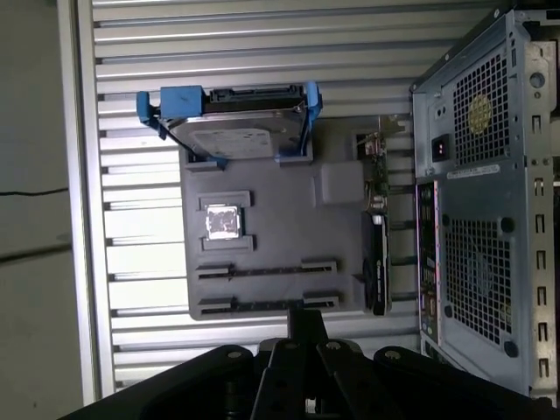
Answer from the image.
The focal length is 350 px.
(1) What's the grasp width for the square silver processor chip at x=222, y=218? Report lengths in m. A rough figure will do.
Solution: 0.04 m.
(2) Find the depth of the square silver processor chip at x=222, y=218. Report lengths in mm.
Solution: 359 mm.
